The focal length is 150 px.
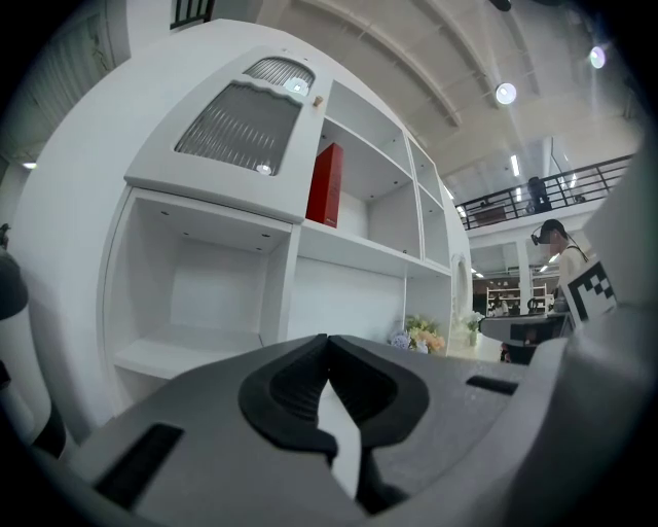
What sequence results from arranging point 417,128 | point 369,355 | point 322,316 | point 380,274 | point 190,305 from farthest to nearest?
point 417,128 → point 380,274 → point 322,316 → point 190,305 → point 369,355

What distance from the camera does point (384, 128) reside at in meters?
0.567

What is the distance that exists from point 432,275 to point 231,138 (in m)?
0.805

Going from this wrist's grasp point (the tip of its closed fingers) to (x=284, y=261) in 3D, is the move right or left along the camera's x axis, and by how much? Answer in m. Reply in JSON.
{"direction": "left", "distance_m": 0.081}

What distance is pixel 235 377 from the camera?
0.169 feet

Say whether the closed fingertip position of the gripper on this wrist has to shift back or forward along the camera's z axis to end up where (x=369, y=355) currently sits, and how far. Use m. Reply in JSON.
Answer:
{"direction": "back", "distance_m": 0.035}

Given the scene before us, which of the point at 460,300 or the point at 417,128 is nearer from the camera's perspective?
the point at 460,300

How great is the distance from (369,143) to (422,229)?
323 millimetres

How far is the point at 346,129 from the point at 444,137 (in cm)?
648.1

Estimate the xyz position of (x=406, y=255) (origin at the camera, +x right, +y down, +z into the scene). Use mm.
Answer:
(221, -15, 410)

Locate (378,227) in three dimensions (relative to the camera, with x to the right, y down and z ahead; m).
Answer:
(0.212, -0.139, 0.626)

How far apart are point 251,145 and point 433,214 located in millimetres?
815

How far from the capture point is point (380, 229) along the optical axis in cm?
61.3

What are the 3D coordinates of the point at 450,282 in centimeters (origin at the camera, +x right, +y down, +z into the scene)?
(54.5, 9.6, 58.1)

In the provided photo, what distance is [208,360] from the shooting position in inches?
8.24

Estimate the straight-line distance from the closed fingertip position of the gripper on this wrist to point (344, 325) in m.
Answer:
0.491

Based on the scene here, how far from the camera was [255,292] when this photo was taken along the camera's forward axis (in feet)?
1.359

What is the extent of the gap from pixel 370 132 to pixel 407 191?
0.375 metres

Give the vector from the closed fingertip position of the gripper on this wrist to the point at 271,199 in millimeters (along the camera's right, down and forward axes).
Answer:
(-93, -147, 107)

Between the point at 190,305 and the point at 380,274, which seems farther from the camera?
the point at 380,274

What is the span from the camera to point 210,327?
33.9 cm

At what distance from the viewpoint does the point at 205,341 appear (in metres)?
0.270

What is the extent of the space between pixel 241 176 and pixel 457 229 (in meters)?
2.239

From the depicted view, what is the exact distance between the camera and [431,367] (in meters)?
0.056

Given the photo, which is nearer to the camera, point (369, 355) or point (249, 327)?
point (369, 355)

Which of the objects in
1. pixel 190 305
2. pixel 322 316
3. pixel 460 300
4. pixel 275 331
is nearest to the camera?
pixel 275 331

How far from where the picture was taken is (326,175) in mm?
337
